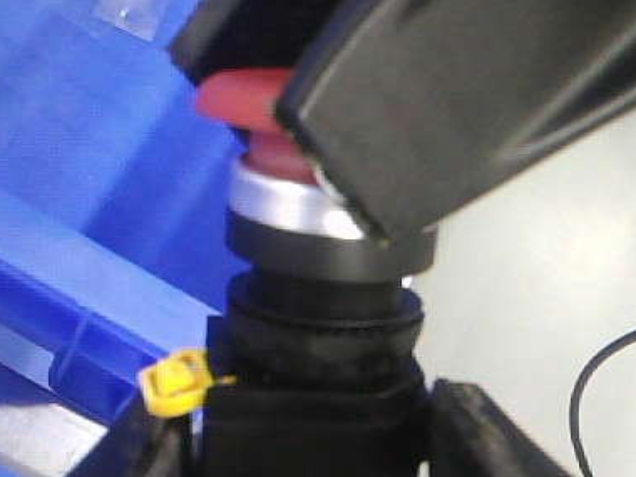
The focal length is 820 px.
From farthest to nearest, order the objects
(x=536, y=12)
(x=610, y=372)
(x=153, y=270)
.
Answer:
(x=610, y=372) > (x=153, y=270) > (x=536, y=12)

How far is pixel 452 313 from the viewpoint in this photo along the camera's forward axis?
131.0 cm

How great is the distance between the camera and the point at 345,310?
108 millimetres

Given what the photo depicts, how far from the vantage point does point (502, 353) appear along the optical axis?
4.278 feet

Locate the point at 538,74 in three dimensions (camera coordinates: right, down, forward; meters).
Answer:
(0.026, -0.019, 0.097)

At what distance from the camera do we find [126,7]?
0.407 metres

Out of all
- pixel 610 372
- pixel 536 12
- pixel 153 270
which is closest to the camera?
pixel 536 12

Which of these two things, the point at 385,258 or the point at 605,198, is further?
the point at 605,198

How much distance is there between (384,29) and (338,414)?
0.050 m

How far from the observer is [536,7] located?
0.092 metres

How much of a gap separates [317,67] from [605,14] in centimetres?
3.5

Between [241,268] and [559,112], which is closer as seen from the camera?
[559,112]

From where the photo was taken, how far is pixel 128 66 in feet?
1.312

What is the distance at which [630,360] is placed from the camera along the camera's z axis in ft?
4.410

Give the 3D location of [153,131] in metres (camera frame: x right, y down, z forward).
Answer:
(-0.079, -0.051, 0.395)

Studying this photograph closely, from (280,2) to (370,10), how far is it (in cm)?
1.4

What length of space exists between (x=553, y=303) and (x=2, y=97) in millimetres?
1140

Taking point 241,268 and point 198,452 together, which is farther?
point 241,268

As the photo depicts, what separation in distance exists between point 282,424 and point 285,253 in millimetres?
23

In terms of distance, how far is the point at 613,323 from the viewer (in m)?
1.379

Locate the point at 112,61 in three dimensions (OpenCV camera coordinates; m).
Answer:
(-0.098, -0.085, 0.397)

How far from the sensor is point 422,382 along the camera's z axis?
4.51 inches

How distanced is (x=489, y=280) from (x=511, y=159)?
4.189ft
